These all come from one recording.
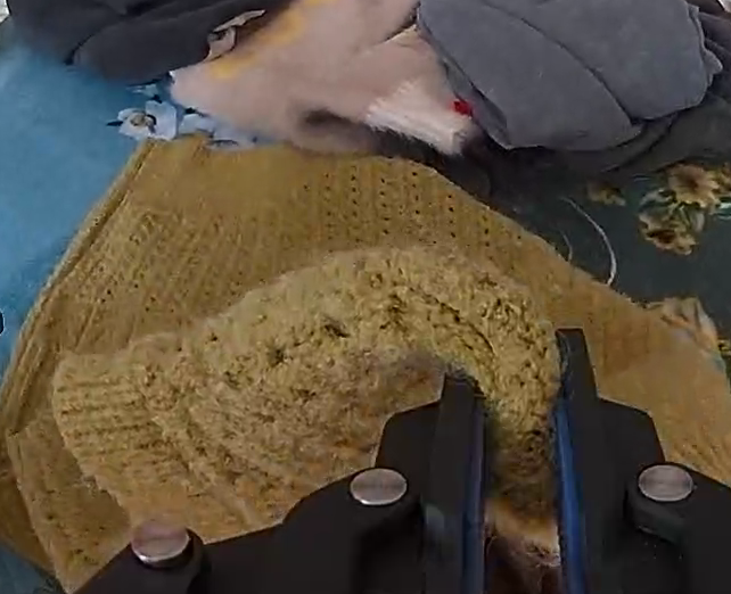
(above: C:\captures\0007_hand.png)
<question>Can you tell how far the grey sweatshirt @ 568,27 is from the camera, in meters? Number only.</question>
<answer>0.404</answer>
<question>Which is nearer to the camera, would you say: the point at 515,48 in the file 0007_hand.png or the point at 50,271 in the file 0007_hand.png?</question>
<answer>point at 515,48 in the file 0007_hand.png</answer>
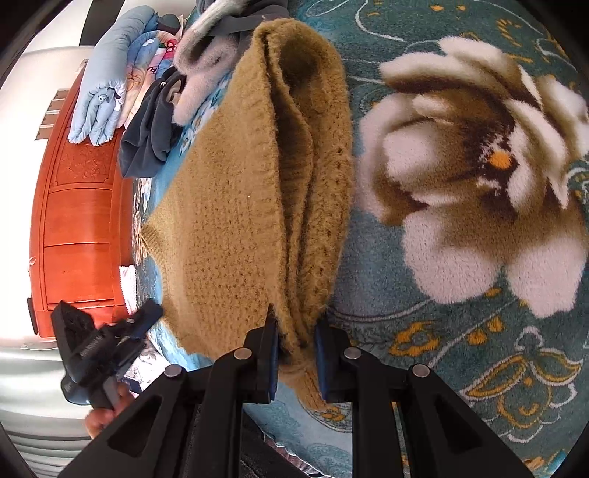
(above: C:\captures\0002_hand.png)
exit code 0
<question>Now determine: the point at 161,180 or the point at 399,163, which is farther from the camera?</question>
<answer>point at 161,180</answer>
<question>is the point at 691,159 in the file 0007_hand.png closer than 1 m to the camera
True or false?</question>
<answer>true</answer>
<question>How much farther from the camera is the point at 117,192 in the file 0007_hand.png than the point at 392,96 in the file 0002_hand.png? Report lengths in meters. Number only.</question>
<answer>0.348</answer>
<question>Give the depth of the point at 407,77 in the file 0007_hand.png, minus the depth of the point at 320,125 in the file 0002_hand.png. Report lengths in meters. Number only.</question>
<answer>0.293</answer>
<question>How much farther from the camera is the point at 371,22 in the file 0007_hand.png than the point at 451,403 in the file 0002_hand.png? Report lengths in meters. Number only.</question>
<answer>0.509</answer>
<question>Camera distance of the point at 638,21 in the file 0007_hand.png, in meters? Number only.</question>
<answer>0.407</answer>
